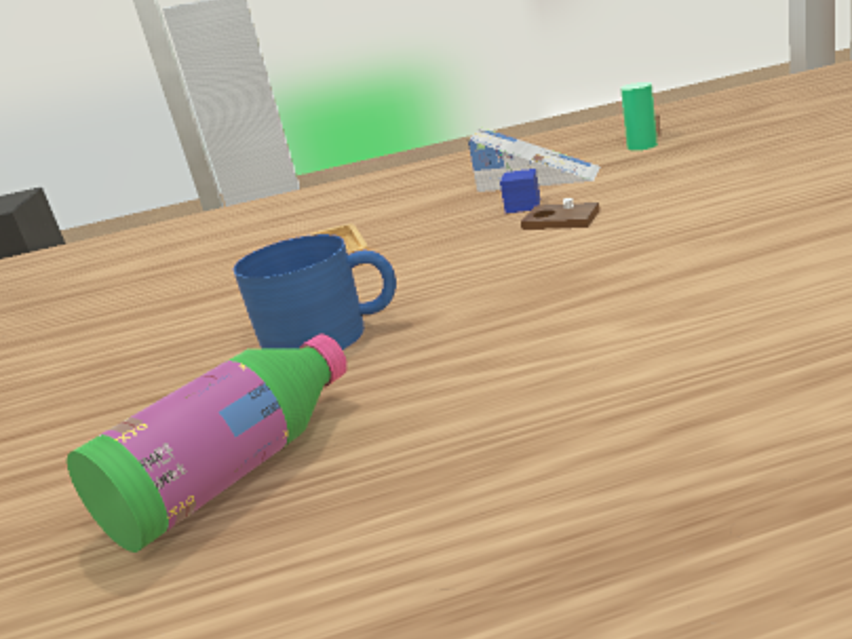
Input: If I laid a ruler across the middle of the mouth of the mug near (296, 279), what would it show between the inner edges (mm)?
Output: About 79 millimetres.
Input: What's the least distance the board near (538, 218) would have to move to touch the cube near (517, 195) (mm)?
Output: About 12 millimetres.
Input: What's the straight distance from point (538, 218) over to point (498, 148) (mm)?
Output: About 158 millimetres.
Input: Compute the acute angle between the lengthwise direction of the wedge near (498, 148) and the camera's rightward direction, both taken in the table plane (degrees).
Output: About 20°.
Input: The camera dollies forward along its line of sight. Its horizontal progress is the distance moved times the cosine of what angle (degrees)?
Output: About 24°.
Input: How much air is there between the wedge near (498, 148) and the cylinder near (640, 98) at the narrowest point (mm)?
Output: About 61 millimetres.
